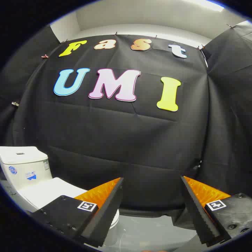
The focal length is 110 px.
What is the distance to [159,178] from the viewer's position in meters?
0.692

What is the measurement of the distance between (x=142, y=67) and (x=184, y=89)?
39.2 centimetres

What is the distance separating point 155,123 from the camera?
2.434 ft

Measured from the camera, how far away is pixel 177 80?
0.779 metres

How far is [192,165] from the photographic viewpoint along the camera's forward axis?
71.1 centimetres

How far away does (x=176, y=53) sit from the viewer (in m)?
0.813

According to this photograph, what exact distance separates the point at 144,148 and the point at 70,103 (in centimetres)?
66.5

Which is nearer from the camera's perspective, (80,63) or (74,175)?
(74,175)

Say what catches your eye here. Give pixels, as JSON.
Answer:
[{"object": "lid", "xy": [47, 192]}, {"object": "pale glossy floor", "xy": [147, 232]}]

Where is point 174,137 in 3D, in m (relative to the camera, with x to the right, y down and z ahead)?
(0.329, 0.091, 0.725)

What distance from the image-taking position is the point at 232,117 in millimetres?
513

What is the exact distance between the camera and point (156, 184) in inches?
27.06

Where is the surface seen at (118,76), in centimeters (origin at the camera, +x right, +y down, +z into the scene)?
(-8.0, -43.4, 80.6)

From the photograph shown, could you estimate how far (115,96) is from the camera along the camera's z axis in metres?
0.779

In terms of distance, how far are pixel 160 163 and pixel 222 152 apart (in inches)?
17.87

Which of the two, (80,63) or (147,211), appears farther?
(80,63)

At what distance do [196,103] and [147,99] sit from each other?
38.7cm

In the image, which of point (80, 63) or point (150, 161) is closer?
point (150, 161)
